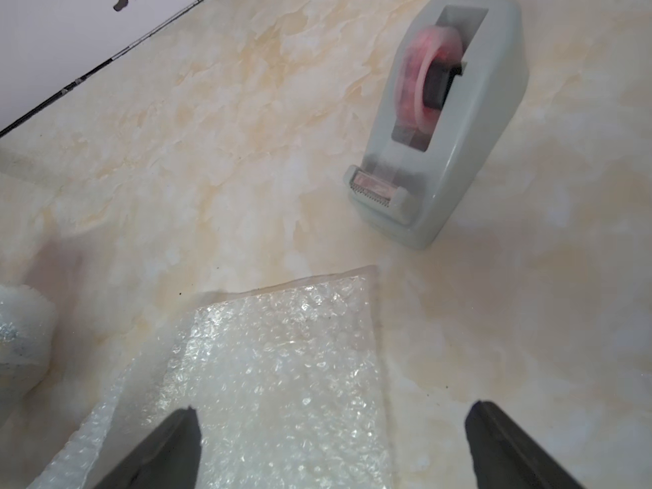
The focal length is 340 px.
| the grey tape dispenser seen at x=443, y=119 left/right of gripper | Right. |
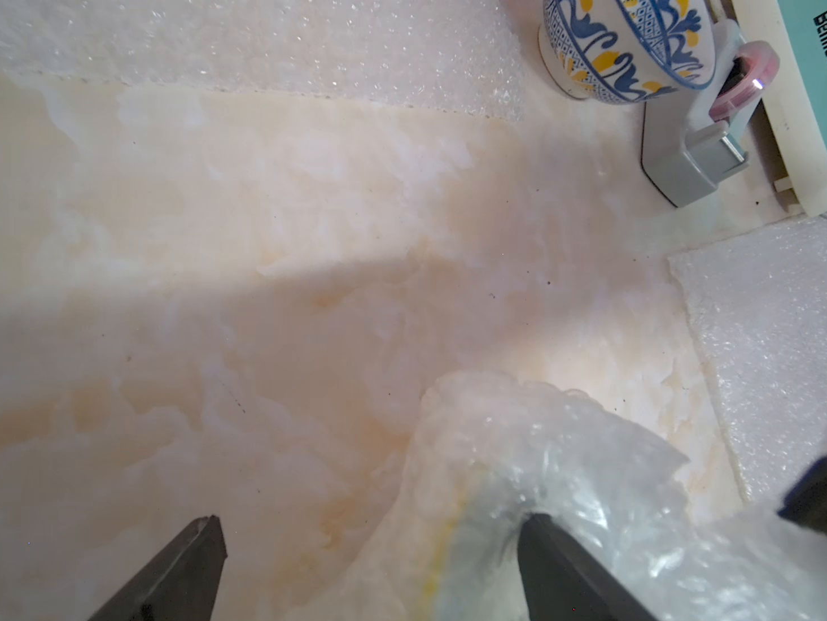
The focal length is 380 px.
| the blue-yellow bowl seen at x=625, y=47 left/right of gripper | Right. |
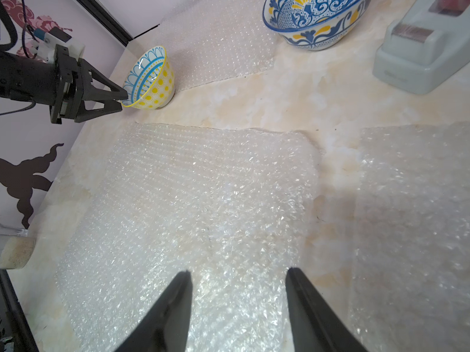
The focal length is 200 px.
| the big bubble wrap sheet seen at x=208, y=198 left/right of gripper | Left. |
